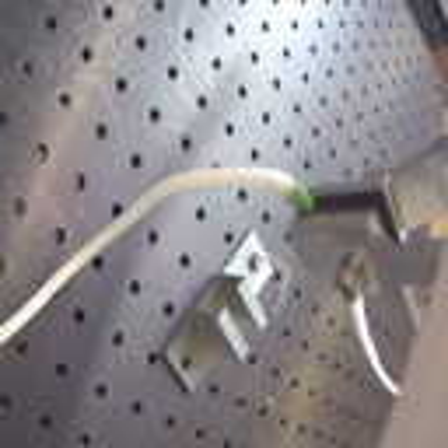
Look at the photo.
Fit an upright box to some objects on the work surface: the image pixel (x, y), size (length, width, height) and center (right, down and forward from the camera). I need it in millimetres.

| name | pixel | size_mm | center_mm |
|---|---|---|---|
| silver metal bracket | [211, 330] | [90, 31, 29] | [5, 42, 232] |

